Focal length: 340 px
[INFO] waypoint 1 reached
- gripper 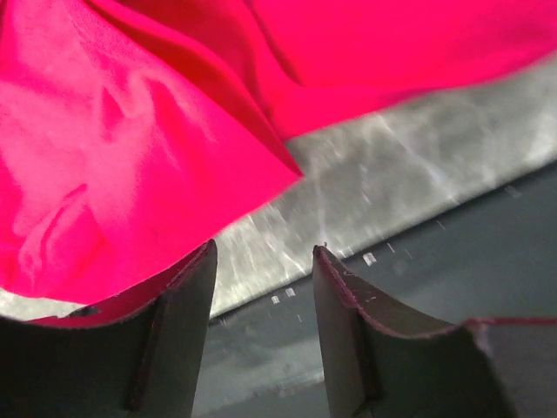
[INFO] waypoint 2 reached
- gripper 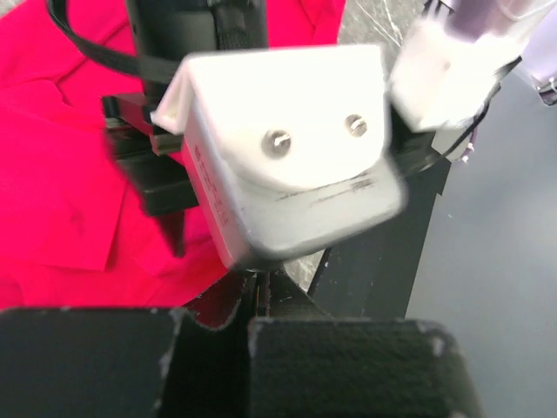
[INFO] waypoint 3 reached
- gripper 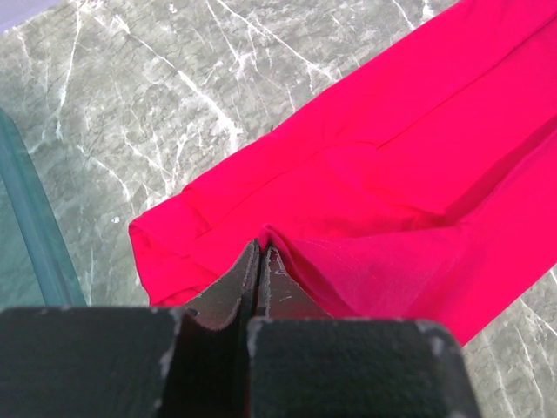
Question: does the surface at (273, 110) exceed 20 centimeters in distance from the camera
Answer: yep

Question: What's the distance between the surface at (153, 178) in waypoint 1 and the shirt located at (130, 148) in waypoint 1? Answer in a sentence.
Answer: Going straight from the surface at (153, 178) in waypoint 1 to the shirt located at (130, 148) in waypoint 1 covers 1.7 centimeters.

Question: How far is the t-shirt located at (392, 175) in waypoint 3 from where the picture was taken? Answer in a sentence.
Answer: From the lens, the t-shirt located at (392, 175) in waypoint 3 is about 32.6 centimeters away.

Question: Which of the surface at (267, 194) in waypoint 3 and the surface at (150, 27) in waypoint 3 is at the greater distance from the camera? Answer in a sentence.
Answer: Out of the surface at (267, 194) in waypoint 3 and the surface at (150, 27) in waypoint 3, the one further from the camera is the surface at (150, 27) in waypoint 3.

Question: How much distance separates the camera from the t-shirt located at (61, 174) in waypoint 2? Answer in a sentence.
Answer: The z-distance from the camera to the t-shirt located at (61, 174) in waypoint 2 is 31.2 centimeters.

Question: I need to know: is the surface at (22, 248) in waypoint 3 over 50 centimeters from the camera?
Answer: nope

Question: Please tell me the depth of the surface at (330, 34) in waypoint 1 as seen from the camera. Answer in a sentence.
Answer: The depth of the surface at (330, 34) in waypoint 1 is 14.9 centimeters.

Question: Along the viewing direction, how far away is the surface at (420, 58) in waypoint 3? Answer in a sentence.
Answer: Looking through the camera, the surface at (420, 58) in waypoint 3 is about 36.1 centimeters away.

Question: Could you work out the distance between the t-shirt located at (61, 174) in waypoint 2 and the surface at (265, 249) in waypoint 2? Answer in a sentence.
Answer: The t-shirt located at (61, 174) in waypoint 2 and the surface at (265, 249) in waypoint 2 are 31.0 centimeters apart.

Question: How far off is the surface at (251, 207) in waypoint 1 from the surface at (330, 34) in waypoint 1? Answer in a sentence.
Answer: The actual distance between the surface at (330, 34) in waypoint 1 and the surface at (251, 207) in waypoint 1 is close to 9.2 centimeters.

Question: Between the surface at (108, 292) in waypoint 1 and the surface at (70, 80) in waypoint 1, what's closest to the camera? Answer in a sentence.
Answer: In the depth comparison of the surface at (108, 292) in waypoint 1 and the surface at (70, 80) in waypoint 1, the closer one is the surface at (70, 80) in waypoint 1.

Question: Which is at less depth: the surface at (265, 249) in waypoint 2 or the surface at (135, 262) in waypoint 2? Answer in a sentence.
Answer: Between the surface at (265, 249) in waypoint 2 and the surface at (135, 262) in waypoint 2, the one closer to the camera is the surface at (265, 249) in waypoint 2.

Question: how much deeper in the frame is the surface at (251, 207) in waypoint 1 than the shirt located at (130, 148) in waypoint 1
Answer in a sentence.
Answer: The surface at (251, 207) in waypoint 1 is more remote from the camera than the shirt located at (130, 148) in waypoint 1 by 3.3 centimeters.

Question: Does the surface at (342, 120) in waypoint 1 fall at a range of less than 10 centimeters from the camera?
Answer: nope

